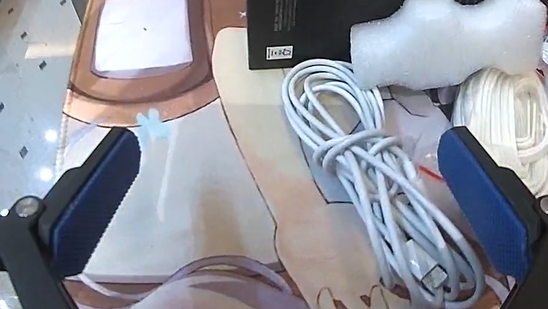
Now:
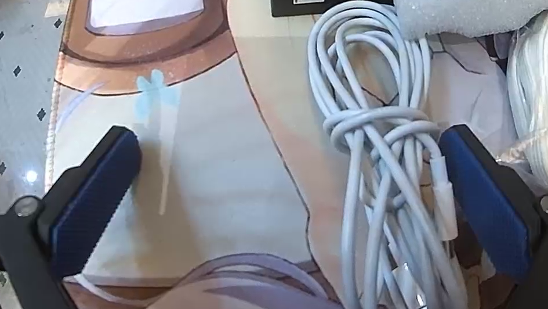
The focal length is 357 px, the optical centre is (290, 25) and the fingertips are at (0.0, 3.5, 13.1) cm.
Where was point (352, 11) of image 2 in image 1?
[315, 67]
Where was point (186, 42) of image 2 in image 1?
[177, 87]
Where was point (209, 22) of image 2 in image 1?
[196, 72]
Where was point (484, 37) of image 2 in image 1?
[426, 90]
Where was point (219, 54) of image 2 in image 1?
[205, 98]
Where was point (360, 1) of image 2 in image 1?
[321, 59]
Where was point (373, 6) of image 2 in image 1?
[332, 64]
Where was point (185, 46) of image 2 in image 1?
[176, 90]
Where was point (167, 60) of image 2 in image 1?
[162, 101]
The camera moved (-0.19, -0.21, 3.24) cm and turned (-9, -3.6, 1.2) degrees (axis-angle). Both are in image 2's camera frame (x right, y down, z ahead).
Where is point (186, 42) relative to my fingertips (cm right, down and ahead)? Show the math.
In image 1: (177, 87)
Lens distortion: too large to triangulate
Estimated depth ≈ 14.1 cm
Right of the camera = (x - centre x) · depth / focal length = (186 - 290) · 14.1 / 357 = -4.1 cm
Down from the camera = (y - centre y) · depth / focal length = (42 - 25) · 14.1 / 357 = 0.7 cm
Offset = (right, down, depth) - fingertips = (-4.1, 0.7, 14.1) - (0.0, 3.5, 13.1) = (-4.1, -2.8, 1.0) cm
Between the fingers? no
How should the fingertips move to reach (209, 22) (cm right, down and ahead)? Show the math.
In image 1: (196, 72)
Lens distortion: too large to triangulate
Estimated depth ≈ 14.8 cm
Right of the camera = (x - centre x) · depth / focal length = (209 - 290) · 14.8 / 357 = -3.4 cm
Down from the camera = (y - centre y) · depth / focal length = (22 - 25) · 14.8 / 357 = -0.1 cm
Offset = (right, down, depth) - fingertips = (-3.4, -0.1, 14.8) - (0.0, 3.5, 13.1) = (-3.4, -3.6, 1.7) cm
Between the fingers? no
